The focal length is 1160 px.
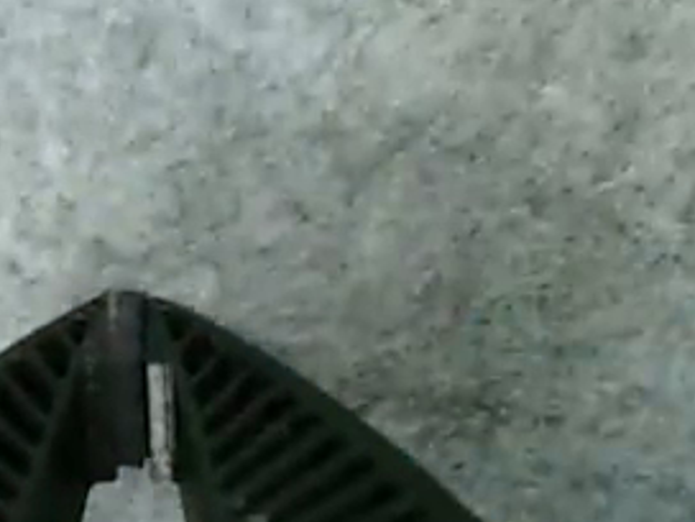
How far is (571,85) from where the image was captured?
0.387ft

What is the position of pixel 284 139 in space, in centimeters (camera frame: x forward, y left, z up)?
(11.4, 0.6, 1.2)

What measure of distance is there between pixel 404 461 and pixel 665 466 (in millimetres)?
47

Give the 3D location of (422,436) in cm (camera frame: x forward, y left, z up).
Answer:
(13.0, -0.8, -1.9)

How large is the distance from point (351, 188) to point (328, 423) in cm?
2.5

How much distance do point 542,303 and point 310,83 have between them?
0.035 metres

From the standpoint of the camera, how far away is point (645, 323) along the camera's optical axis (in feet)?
0.427

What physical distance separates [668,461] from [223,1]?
2.83 inches

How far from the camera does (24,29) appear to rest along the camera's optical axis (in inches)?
4.09

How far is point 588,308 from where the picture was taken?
0.421 ft

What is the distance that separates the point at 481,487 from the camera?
0.134 meters

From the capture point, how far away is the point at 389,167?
0.117m

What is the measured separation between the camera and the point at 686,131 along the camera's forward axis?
0.123 metres

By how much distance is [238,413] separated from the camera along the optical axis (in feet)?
0.351

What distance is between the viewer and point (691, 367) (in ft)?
0.438

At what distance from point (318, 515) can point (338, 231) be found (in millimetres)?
33

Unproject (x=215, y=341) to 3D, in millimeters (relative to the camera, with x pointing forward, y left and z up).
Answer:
(112, 13, -8)
